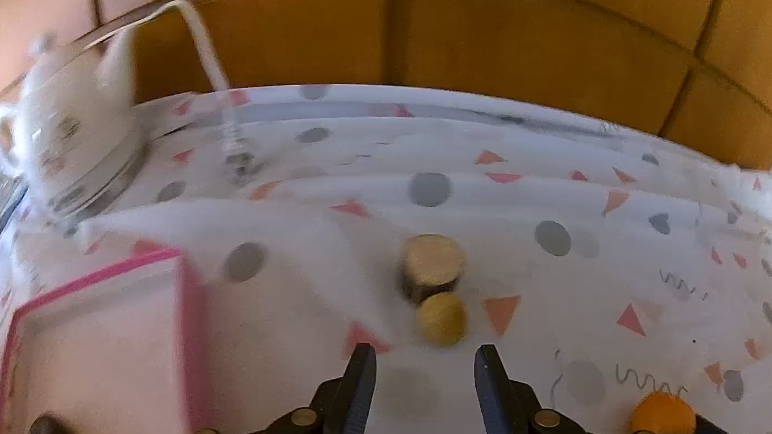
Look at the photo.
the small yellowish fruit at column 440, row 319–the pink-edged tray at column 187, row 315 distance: 13 cm
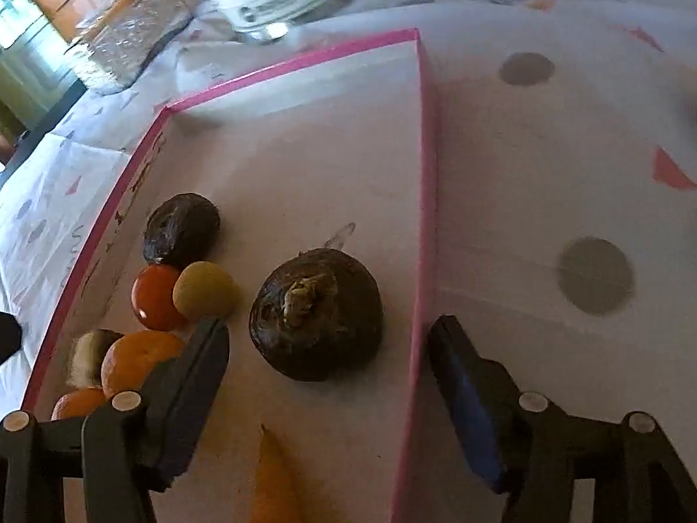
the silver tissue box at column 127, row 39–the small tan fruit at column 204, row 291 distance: 46 cm
